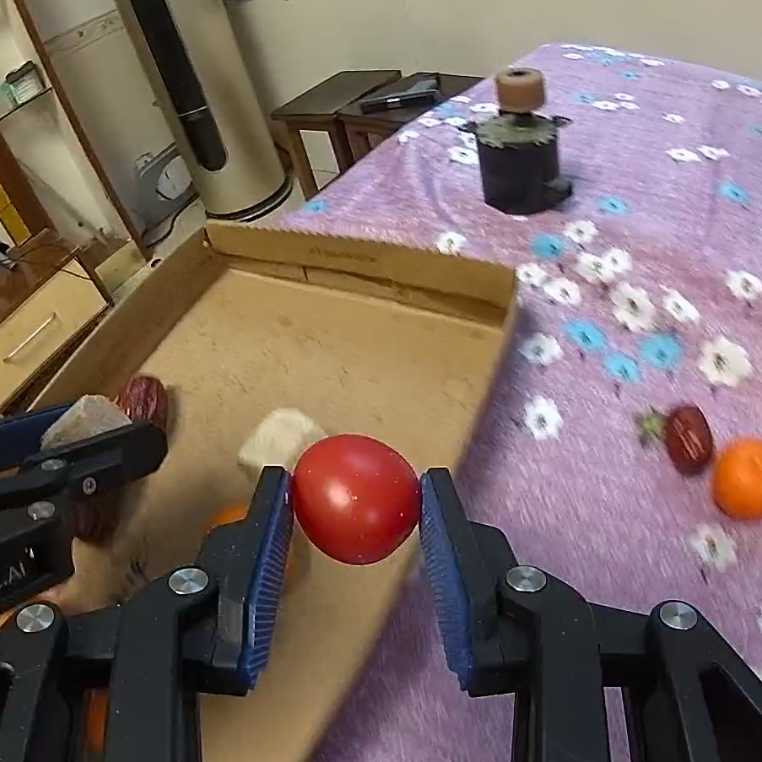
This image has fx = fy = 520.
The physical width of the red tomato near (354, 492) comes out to 3.1 centimetres.
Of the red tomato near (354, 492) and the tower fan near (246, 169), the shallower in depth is the red tomato.
